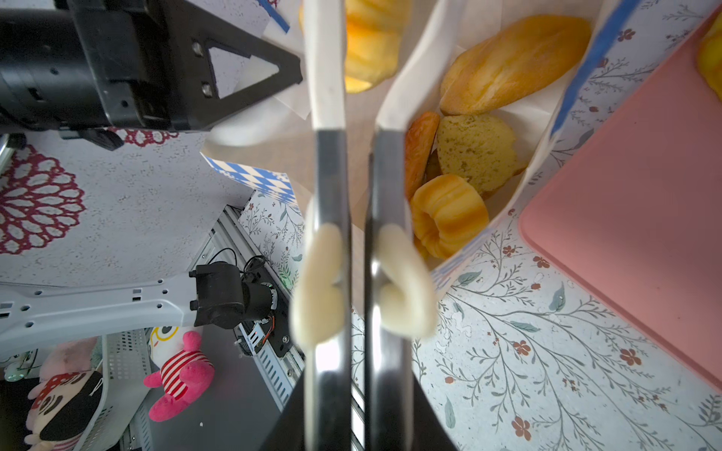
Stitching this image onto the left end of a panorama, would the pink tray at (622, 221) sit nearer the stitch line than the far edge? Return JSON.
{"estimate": "yes"}

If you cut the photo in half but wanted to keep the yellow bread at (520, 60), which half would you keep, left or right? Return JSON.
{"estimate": "right"}

